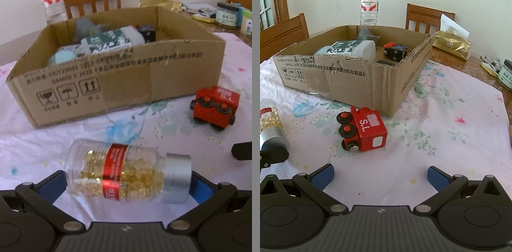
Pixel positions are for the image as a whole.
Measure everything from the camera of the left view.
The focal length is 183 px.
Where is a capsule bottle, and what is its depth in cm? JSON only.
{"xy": [126, 172], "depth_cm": 12.0}
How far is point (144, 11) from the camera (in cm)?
34.4
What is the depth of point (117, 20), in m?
0.35
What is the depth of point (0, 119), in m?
0.23
